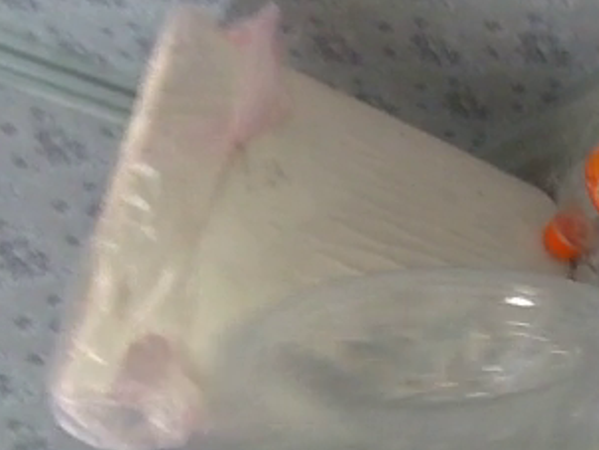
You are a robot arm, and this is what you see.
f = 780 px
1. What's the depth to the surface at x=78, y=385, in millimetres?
I'd estimate 461 millimetres.
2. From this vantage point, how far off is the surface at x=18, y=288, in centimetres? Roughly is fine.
Roughly 74 centimetres.
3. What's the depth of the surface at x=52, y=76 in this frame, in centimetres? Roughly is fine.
Maybe 79 centimetres.
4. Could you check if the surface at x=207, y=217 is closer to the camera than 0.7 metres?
Yes
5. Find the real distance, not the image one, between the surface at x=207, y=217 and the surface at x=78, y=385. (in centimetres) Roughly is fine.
Straight line: 13 centimetres.
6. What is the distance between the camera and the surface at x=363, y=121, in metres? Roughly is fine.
Its depth is about 0.51 metres.
